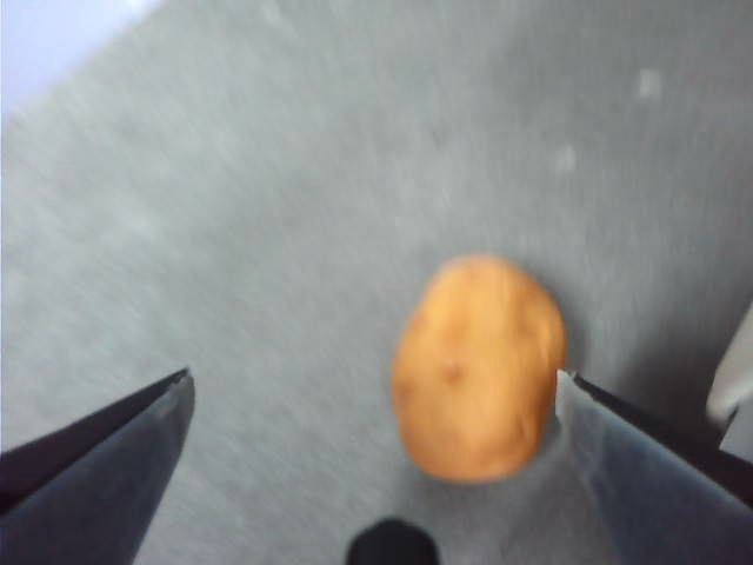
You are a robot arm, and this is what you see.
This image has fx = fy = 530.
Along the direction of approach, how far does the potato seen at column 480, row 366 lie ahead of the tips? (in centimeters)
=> Approx. 4.3 centimeters.
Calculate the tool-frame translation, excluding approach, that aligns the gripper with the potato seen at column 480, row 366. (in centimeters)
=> Right: 3.3 centimeters, down: 2.0 centimeters.
